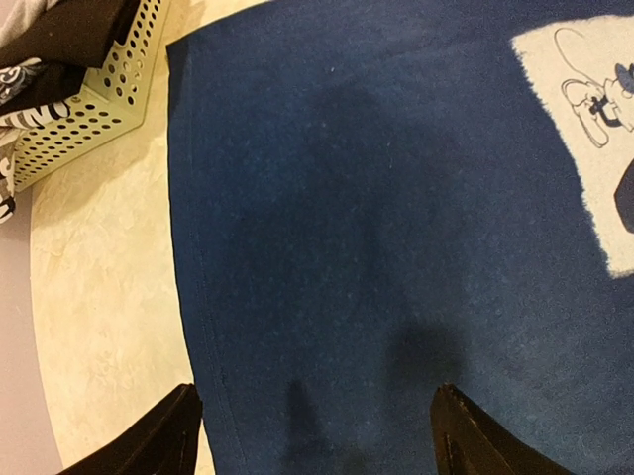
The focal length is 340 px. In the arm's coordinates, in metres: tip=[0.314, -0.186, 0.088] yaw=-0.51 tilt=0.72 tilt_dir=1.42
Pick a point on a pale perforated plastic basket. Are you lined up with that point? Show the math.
Pale perforated plastic basket: pixel (109, 106)
Where the gripper would land if lowered straight down: (361, 365)
Offset right in the picture ≈ -0.189 m
Offset up in the picture ≈ 0.182 m
Picture right, in the arm's axes = (cos(yaw), sin(yaw)) = (cos(-0.51), sin(-0.51)) = (0.873, -0.488)
Picture up, in the arm's axes = (-sin(yaw), cos(yaw)) = (0.488, 0.873)
Move = offset right * picture right + offset up * picture up = -0.189 * (0.873, -0.488) + 0.182 * (0.488, 0.873) = (-0.076, 0.251) m
Target = tip + move = (0.314, -0.186) + (-0.076, 0.251) = (0.238, 0.065) m
Distance to move = sqrt((-0.076)^2 + 0.251^2) = 0.262 m
Lined up (within 0.02 m)? 0.262 >= 0.02, so no
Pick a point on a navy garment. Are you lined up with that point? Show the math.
Navy garment: pixel (386, 241)
Where the gripper would land if lowered straight down: (361, 365)
Offset right in the picture ≈ 0.015 m
Offset up in the picture ≈ 0.067 m
Picture right, in the arm's axes = (cos(yaw), sin(yaw)) = (cos(-0.51), sin(-0.51)) = (0.873, -0.488)
Picture up, in the arm's axes = (-sin(yaw), cos(yaw)) = (0.488, 0.873)
Move = offset right * picture right + offset up * picture up = 0.015 * (0.873, -0.488) + 0.067 * (0.488, 0.873) = (0.046, 0.051) m
Target = tip + move = (0.314, -0.186) + (0.046, 0.051) = (0.360, -0.135) m
Distance to move = sqrt(0.046^2 + 0.051^2) = 0.069 m
Lined up (within 0.02 m)? 0.069 >= 0.02, so no
